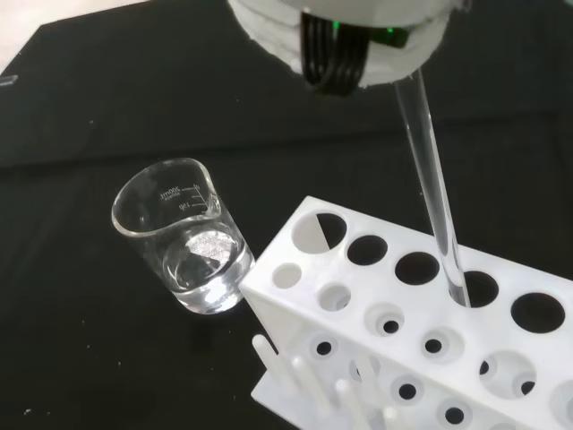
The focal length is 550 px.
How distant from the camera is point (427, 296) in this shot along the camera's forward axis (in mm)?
260

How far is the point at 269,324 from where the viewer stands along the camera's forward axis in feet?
1.06

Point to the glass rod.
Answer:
(431, 188)

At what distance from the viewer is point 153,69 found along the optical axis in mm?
671

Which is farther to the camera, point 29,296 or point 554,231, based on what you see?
point 29,296

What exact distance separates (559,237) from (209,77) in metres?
0.41

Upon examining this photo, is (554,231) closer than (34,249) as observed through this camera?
Yes

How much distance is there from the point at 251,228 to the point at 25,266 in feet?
0.70

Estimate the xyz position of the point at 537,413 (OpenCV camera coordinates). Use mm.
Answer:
(95, 76, 212)

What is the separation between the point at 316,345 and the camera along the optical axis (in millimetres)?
355

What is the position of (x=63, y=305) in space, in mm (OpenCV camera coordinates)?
(-184, 73, 449)

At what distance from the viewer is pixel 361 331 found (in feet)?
0.85

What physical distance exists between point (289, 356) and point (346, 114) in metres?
0.25

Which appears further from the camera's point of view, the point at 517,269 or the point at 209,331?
the point at 209,331

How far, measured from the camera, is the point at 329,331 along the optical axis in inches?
10.62

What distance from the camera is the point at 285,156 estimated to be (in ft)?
1.62

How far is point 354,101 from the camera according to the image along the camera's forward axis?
51.8 cm

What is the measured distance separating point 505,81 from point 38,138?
504 mm
